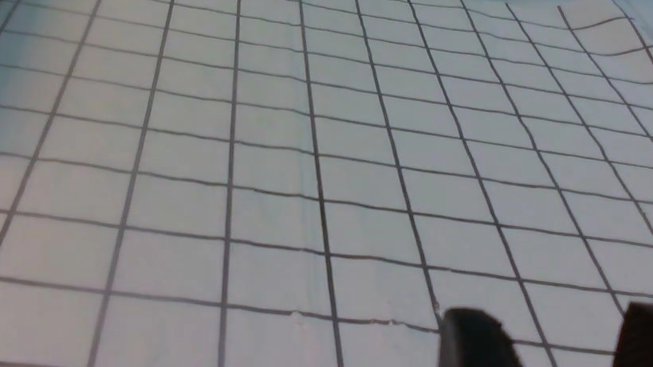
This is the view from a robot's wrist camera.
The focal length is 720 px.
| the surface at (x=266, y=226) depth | 0.342 meters. |
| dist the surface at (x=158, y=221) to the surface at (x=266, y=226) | 0.051 meters. |
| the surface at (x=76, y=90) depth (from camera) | 0.398 meters. |
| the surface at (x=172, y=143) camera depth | 0.377 meters. |
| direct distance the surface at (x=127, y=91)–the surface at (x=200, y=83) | 0.044 meters. |
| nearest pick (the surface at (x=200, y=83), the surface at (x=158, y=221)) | The surface at (x=158, y=221). |
